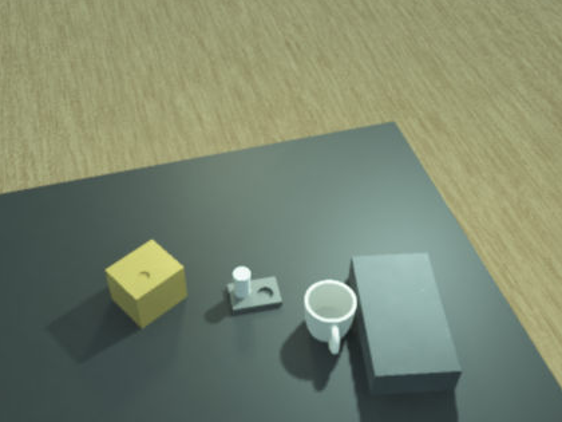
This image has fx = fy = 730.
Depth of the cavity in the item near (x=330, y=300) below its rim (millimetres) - 52 mm
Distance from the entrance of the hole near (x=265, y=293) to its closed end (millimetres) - 7 mm
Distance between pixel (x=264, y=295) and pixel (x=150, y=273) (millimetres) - 177 mm
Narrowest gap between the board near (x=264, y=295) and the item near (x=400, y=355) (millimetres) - 107 mm
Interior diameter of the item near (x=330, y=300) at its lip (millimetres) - 65 mm
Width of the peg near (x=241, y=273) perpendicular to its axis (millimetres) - 25 mm
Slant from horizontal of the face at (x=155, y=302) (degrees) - 90°
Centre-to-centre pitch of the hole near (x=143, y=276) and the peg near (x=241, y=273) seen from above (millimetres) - 140 mm
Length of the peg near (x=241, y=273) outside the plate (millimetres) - 43 mm
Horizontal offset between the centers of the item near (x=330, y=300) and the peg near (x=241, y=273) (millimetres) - 137 mm
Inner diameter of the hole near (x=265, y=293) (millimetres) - 25 mm
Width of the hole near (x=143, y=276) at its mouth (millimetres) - 18 mm
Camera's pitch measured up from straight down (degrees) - 44°
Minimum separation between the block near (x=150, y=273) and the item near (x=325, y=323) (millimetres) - 180 mm
